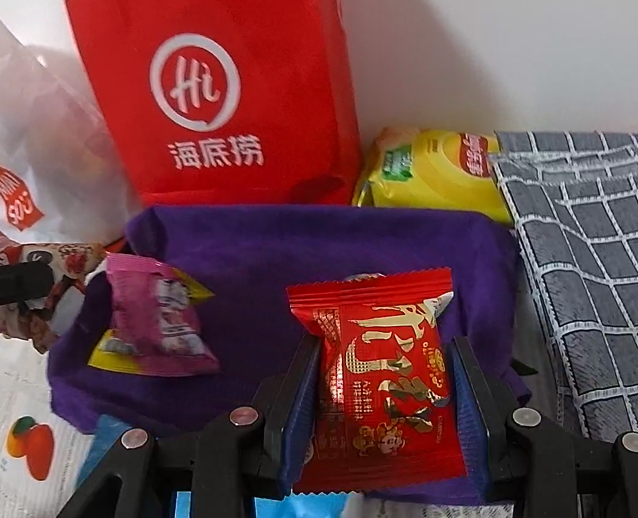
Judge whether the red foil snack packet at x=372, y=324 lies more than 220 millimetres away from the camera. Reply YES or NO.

NO

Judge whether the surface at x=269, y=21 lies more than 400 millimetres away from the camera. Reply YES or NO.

NO

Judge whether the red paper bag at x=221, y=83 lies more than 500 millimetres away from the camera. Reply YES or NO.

NO

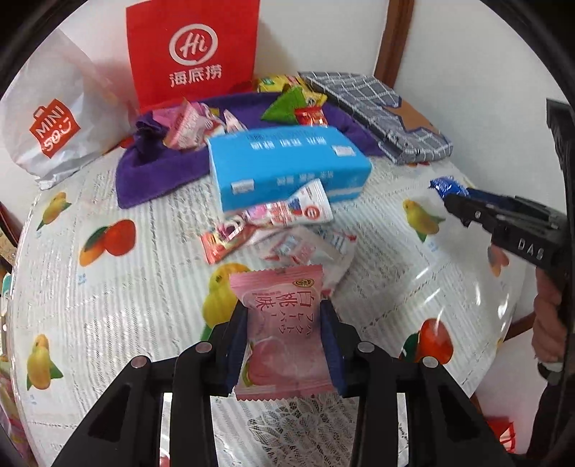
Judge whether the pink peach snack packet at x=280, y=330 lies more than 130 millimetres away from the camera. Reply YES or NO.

NO

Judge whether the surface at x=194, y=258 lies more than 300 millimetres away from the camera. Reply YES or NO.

NO

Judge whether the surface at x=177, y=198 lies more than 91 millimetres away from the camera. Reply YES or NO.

YES

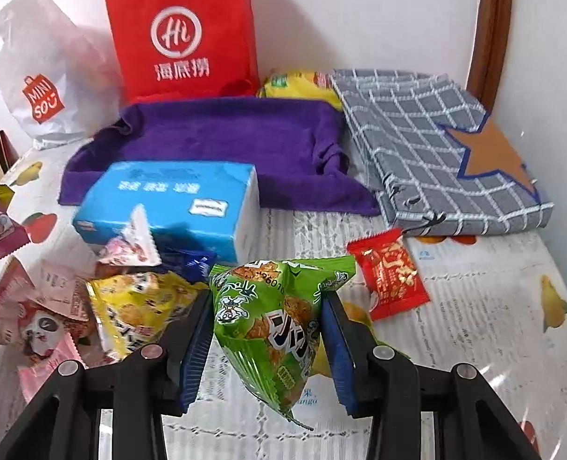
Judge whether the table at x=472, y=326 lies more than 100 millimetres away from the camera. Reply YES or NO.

YES

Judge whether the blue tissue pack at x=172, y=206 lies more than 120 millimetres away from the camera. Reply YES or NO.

YES

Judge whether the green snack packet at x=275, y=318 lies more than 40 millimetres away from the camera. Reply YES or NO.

YES

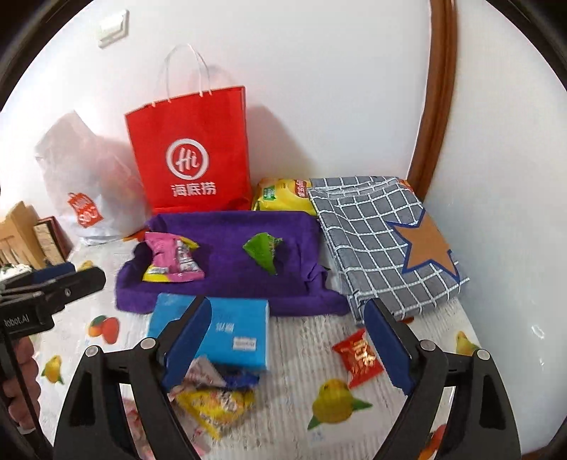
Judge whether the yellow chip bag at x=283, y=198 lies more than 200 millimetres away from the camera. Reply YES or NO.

YES

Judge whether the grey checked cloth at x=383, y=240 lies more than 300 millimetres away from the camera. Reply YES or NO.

YES

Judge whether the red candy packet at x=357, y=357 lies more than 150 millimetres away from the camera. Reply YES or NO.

YES

